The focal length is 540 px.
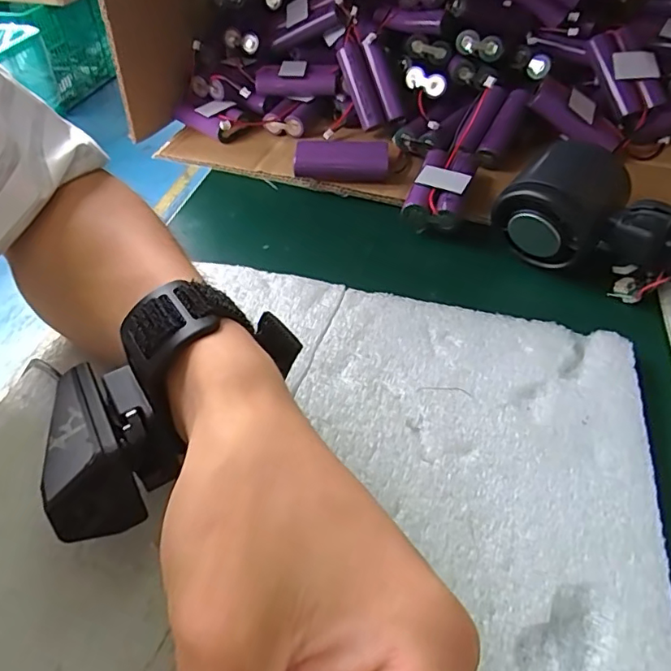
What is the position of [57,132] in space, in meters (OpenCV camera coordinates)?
(-0.156, -0.115, 0.277)

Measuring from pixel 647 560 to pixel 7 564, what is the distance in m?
0.23

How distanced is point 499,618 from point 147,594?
12.1 cm

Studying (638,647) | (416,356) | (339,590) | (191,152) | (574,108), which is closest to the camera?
(339,590)

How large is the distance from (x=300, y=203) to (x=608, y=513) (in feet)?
0.87

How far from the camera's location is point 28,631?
0.631 feet

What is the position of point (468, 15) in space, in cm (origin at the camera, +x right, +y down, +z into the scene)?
(10.2, -24.9, 39.5)

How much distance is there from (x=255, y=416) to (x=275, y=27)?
39.9cm

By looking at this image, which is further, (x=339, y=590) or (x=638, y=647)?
(x=638, y=647)

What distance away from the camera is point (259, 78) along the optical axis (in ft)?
1.35

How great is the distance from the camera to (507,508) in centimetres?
22.2

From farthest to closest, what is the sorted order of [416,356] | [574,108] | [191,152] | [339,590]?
[191,152] > [574,108] > [416,356] > [339,590]

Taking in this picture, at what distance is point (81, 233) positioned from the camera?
24.7 cm

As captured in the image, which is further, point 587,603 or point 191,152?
point 191,152

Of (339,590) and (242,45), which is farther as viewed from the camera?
(242,45)

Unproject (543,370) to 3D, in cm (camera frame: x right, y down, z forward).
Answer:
(9.5, 1.3, 26.3)

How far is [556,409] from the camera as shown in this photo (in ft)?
0.82

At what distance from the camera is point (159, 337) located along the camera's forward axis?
182 millimetres

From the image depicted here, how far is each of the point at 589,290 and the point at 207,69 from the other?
35.3 cm

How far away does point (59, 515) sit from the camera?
0.17 meters

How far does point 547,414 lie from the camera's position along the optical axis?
0.25 metres

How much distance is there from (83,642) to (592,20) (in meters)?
0.51

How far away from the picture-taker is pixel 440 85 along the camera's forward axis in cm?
39.3
